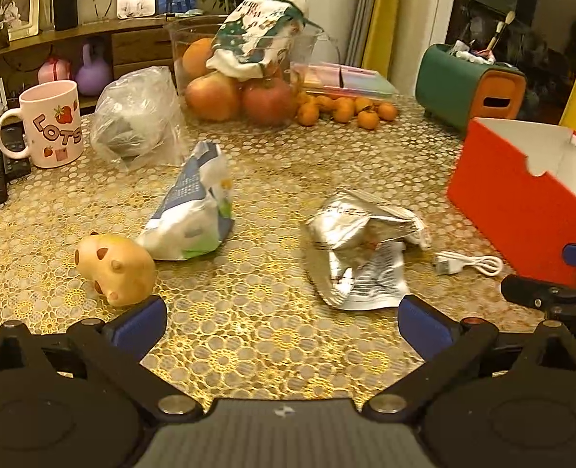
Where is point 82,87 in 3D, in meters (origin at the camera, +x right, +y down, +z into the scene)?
(-0.906, -0.632, 1.303)

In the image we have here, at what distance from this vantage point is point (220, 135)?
18.96 inches

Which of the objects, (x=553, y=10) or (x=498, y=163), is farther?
(x=553, y=10)

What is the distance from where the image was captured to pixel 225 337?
24.7 centimetres

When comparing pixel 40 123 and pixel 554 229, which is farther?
pixel 40 123

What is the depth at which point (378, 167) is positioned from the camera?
456 millimetres

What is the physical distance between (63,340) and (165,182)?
0.323 metres

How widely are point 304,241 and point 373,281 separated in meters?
0.067

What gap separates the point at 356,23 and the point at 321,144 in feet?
4.378

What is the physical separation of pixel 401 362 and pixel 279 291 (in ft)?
0.362

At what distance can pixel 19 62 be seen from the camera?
3.905ft

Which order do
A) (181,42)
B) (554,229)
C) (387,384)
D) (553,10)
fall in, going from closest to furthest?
(387,384), (554,229), (181,42), (553,10)

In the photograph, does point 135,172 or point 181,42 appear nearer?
point 135,172

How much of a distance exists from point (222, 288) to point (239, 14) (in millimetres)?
409

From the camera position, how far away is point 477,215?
0.374m

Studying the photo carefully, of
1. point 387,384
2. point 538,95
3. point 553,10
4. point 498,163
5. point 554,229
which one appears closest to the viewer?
point 387,384

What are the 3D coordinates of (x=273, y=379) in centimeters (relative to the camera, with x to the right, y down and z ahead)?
(-0.9, 9.7, 22.6)

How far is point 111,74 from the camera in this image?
51.86 inches

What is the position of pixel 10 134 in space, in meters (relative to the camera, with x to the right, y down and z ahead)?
(-0.412, -0.141, 0.402)

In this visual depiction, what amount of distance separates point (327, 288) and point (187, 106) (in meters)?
0.389

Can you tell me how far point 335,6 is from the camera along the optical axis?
1436 mm

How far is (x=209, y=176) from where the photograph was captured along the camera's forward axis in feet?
0.994

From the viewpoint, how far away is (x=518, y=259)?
0.321 meters
